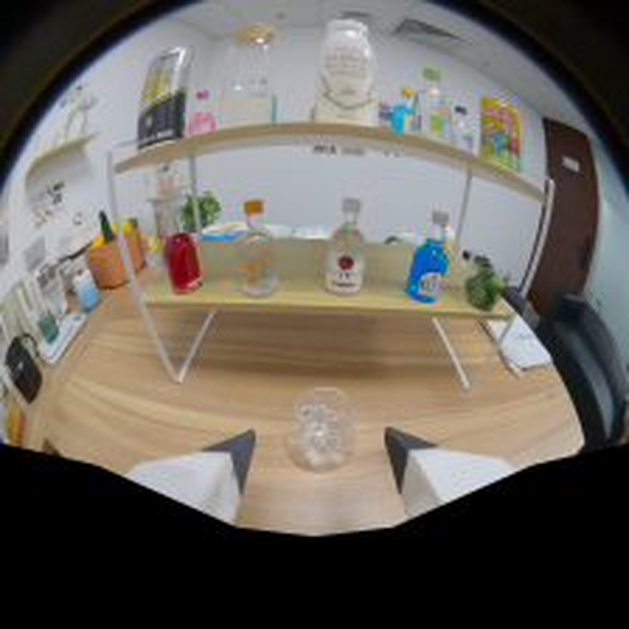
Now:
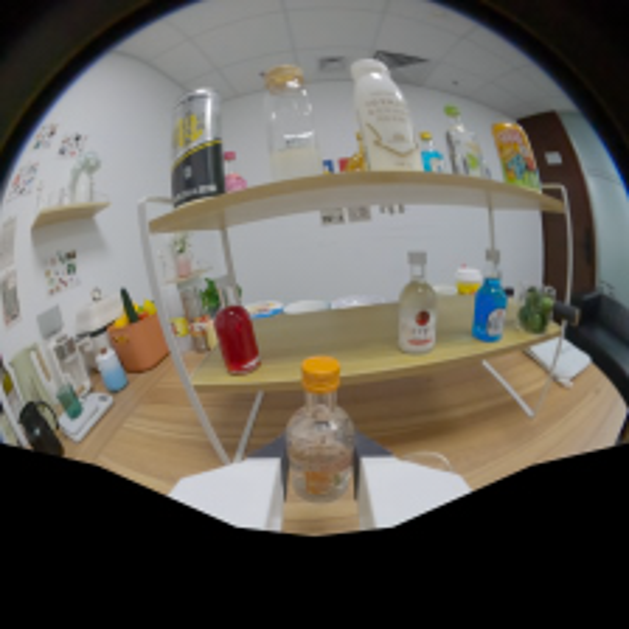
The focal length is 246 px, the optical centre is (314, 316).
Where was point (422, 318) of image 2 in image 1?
[346, 263]
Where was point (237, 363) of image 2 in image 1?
[181, 283]
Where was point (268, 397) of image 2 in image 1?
[219, 314]
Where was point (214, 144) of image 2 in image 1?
[179, 93]
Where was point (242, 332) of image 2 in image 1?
[186, 257]
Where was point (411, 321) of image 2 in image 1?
[334, 263]
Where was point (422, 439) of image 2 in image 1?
[349, 377]
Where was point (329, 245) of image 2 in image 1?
[317, 173]
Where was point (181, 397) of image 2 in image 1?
[144, 311]
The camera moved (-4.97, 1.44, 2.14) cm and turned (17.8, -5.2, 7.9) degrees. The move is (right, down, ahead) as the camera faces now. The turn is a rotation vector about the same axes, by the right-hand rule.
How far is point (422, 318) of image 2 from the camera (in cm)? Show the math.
In image 1: (346, 263)
Lens distortion: too large to triangulate
Estimated depth ≈ 21.2 cm
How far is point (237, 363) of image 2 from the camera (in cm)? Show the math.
In image 1: (181, 283)
Lens distortion: too large to triangulate
Estimated depth ≈ 23.5 cm
